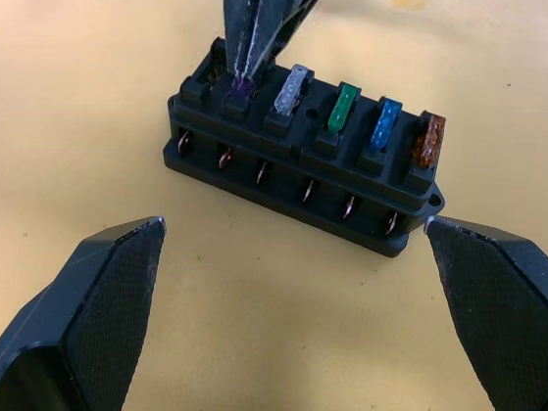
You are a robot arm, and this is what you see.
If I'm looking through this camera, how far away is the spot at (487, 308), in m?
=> About 0.076 metres
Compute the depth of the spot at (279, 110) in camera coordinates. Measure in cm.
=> About 12.4 centimetres
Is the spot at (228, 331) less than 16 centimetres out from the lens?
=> Yes
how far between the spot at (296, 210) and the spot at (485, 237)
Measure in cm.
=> About 7.1 centimetres
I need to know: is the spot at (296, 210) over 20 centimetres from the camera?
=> No
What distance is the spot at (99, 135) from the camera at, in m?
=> About 0.156 metres
